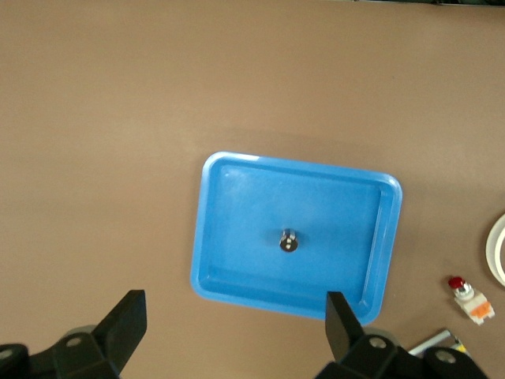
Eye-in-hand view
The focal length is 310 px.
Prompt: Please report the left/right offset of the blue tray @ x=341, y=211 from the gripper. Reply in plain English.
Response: Around 16 centimetres right.

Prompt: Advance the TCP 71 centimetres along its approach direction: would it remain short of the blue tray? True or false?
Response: False.

